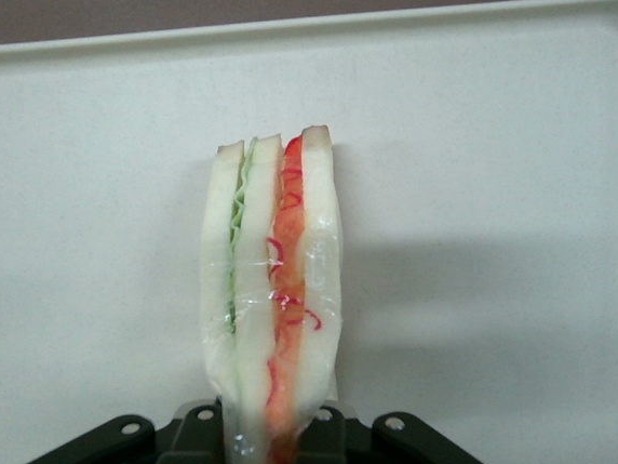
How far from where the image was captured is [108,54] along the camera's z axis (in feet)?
0.651

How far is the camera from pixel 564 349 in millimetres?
213

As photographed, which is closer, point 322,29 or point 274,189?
point 274,189

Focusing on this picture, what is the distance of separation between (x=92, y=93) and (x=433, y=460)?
20.7 cm

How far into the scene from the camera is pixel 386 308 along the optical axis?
21.1 centimetres

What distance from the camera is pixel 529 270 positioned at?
0.208 meters

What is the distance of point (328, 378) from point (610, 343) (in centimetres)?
17.7

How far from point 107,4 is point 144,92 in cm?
4.2

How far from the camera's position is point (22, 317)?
0.697 ft

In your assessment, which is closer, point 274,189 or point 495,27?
point 274,189

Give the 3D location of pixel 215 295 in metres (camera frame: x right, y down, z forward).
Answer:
(-0.029, 0.020, 0.127)

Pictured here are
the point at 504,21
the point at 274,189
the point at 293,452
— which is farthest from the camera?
the point at 504,21

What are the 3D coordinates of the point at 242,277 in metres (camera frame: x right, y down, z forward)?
(-0.020, 0.014, 0.125)

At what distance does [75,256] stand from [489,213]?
0.208 meters

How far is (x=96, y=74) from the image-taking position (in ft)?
0.653

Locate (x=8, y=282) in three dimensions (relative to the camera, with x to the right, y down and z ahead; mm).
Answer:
(-154, 26, 210)

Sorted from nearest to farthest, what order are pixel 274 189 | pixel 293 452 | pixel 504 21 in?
pixel 293 452, pixel 274 189, pixel 504 21

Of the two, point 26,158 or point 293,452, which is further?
point 26,158

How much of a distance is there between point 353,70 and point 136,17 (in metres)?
0.104

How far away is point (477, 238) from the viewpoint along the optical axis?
20.7 cm

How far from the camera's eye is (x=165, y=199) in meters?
0.206

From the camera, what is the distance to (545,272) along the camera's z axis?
209 millimetres

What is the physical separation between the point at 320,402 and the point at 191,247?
120 millimetres
